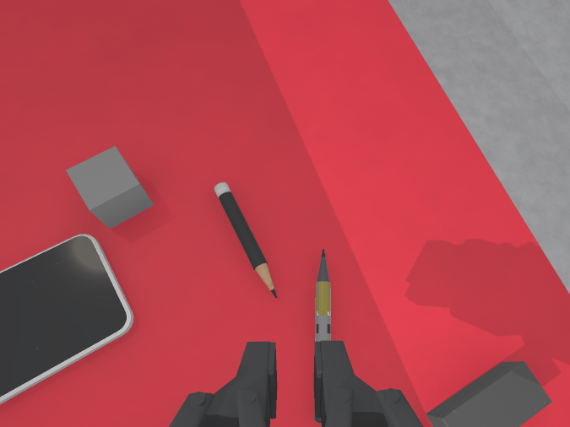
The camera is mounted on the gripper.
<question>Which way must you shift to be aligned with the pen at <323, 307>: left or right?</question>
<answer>Right.</answer>
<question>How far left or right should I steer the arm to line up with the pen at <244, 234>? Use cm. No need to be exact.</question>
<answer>Approximately 3 centimeters left.</answer>
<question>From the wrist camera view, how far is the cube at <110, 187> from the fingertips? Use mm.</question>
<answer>It's 167 millimeters.</answer>
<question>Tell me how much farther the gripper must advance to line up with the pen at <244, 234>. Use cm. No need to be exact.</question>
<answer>The pen at <244, 234> is 12 centimeters ahead.</answer>
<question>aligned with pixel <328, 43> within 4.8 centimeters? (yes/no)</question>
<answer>No.</answer>
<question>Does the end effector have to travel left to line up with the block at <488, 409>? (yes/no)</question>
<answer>No.</answer>
